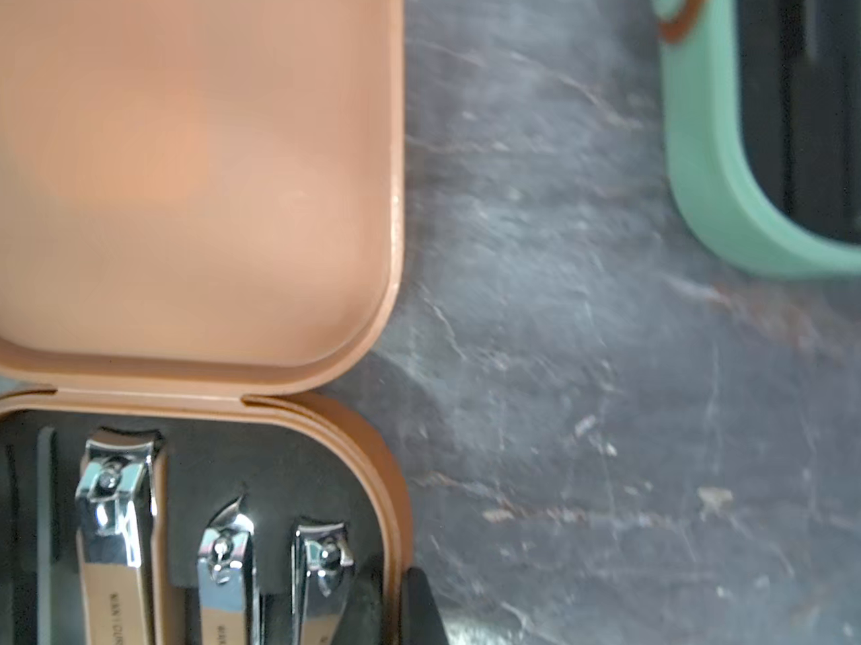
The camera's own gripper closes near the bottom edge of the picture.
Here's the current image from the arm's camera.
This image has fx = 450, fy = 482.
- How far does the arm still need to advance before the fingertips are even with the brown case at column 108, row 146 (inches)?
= 1.7
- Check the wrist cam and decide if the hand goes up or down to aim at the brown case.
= up
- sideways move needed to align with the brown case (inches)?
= 2.5 left
